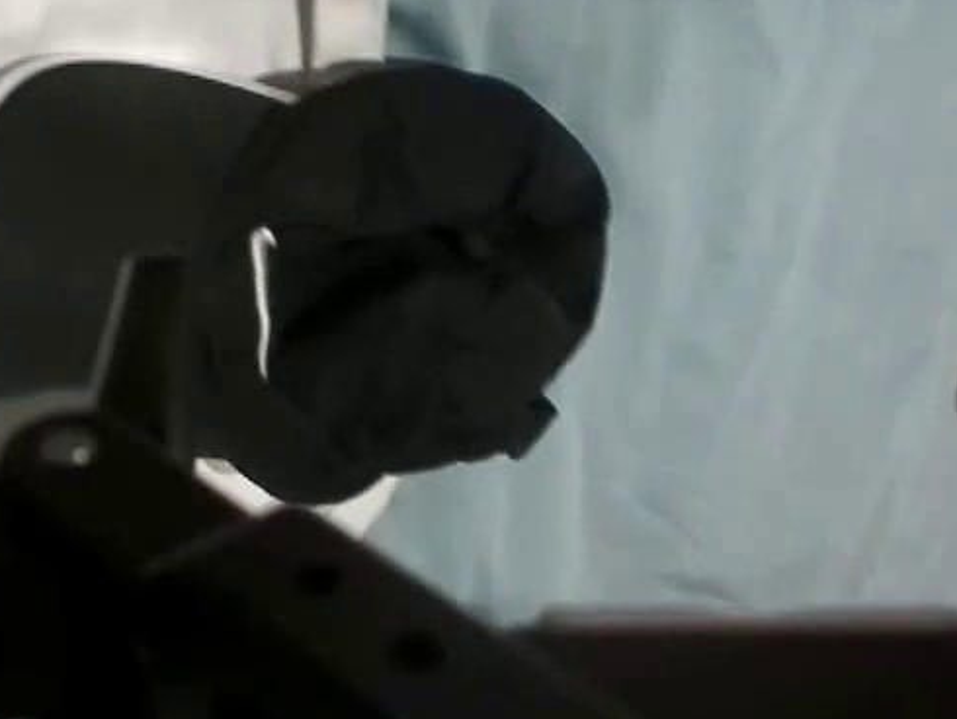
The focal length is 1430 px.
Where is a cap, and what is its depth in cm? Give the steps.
Pixel: (434, 241)
Edge pixels: (243, 474), (250, 82)
Apparent span = √((250 − 243)² + (474 − 82)²) = 392 px
Real span ≈ 12.4 cm
Distance = focal length × real span ÷ apparent span = 1430 × 12.4 ÷ 392 = 45.2 cm
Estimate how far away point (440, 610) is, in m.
0.090
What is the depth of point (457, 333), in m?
0.493
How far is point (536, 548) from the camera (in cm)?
63.1
